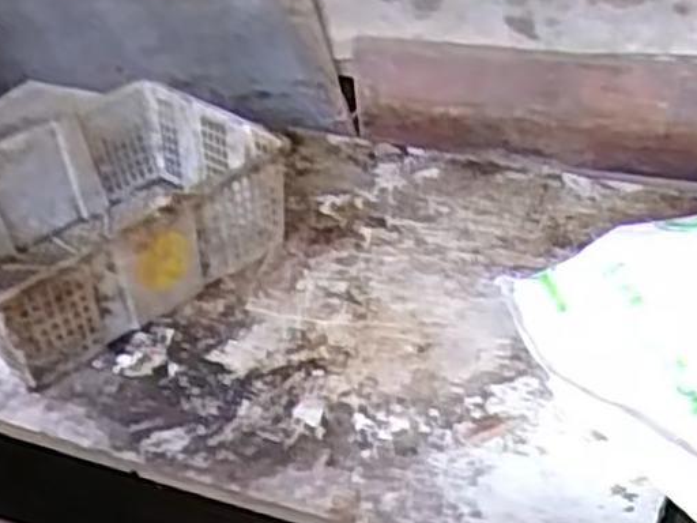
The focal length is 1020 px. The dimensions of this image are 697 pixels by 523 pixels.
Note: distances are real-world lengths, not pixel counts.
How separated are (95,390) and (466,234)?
21.99 inches

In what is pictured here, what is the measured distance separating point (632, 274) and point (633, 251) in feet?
0.09

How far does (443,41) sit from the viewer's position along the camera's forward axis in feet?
5.37

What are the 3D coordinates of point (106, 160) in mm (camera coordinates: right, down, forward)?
(-372, -154, 1685)

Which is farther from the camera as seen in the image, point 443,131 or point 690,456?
point 443,131

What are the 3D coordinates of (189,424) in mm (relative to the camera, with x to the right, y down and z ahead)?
(-185, 195, 1230)

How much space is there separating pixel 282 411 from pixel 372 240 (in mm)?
375

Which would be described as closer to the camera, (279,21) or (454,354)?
(454,354)

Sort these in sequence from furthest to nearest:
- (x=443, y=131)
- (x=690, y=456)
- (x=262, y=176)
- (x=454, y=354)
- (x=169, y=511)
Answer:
(x=443, y=131), (x=262, y=176), (x=454, y=354), (x=169, y=511), (x=690, y=456)

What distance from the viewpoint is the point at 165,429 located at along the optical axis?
1222 millimetres

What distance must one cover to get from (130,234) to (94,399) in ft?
0.68

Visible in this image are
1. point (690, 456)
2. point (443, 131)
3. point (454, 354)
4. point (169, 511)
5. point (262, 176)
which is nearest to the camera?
point (690, 456)

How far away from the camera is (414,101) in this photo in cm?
169.2

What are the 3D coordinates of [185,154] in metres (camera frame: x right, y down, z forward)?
(-0.243, -0.159, 1.626)

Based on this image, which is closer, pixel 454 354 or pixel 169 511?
pixel 169 511

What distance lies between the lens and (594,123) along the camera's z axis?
1.60 meters

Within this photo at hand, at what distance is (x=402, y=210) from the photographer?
155.1 centimetres

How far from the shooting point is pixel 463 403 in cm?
119.6

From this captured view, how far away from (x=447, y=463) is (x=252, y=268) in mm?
479

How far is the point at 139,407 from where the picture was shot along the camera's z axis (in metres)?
1.26

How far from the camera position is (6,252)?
5.024 feet

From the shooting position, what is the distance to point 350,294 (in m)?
1.42

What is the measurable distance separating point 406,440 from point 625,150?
700mm
